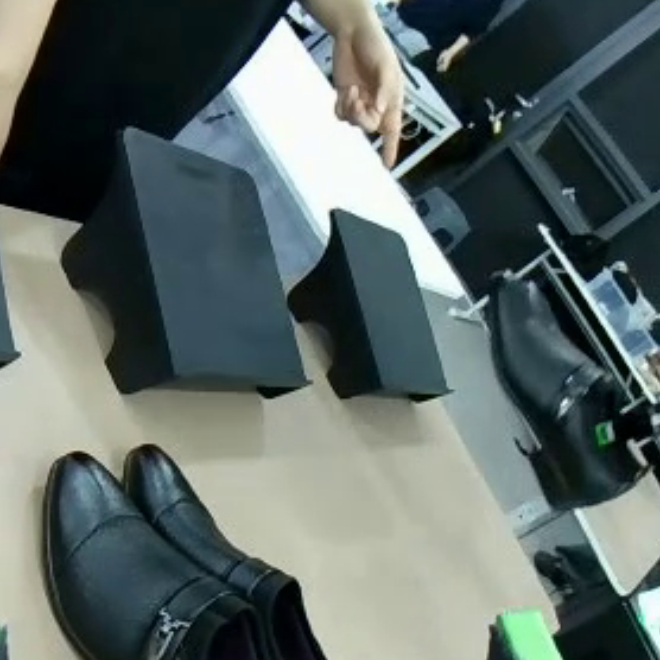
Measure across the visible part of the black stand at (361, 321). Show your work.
True size: about 23.5 cm
Opposite edges: (330, 221), (385, 395)
Size in pixels = sqrt((385 - 330)^2 + (395 - 221)^2) = 182 px
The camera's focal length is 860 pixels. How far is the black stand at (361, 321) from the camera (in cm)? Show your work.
Distance = focal length * true size / size in pixels = 860 * 23.5 / 182 = 111.0 cm
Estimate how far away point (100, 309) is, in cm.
78.9
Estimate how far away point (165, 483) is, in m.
0.656
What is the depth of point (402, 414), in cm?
118.6
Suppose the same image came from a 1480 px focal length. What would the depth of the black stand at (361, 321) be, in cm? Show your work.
Distance = focal length * true size / size in pixels = 1480 * 23.5 / 182 = 191.1 cm
